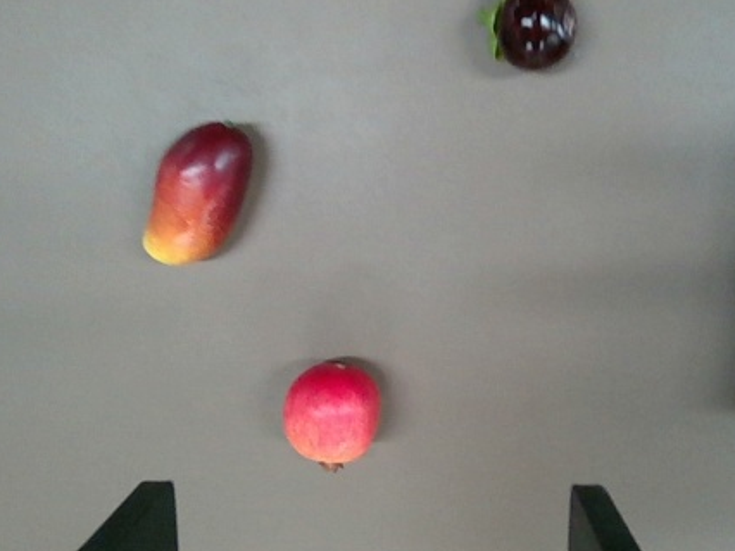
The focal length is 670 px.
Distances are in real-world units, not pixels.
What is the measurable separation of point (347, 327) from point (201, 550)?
261mm

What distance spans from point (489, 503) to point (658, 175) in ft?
1.018

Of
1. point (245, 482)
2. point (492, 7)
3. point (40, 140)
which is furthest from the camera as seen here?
point (245, 482)

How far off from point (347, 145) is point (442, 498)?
0.313 metres

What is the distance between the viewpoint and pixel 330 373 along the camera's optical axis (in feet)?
1.734

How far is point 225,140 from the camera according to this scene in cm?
49.9

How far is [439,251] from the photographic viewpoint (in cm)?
53.8

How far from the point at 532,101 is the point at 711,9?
0.476 ft

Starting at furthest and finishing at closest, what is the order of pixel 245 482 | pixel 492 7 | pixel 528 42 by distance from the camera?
pixel 245 482 → pixel 492 7 → pixel 528 42

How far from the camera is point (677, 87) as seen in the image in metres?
0.485

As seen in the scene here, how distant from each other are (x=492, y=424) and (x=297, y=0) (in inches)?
14.80

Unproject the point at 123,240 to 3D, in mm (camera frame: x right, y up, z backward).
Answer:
(-205, 29, -578)

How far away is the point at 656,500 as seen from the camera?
555 mm

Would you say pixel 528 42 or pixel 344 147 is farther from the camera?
pixel 344 147

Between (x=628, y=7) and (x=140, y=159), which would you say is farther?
(x=140, y=159)

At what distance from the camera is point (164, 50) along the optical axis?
53.8cm

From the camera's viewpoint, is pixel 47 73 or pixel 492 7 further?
pixel 47 73

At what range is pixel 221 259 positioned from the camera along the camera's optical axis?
568 mm

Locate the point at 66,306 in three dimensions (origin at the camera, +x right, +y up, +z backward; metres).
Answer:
(-0.261, -0.027, -0.599)

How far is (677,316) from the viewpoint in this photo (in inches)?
20.52

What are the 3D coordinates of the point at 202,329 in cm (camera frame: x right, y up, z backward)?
(-14.0, -4.6, -58.5)

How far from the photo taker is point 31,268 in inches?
23.47

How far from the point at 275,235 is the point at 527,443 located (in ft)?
0.899
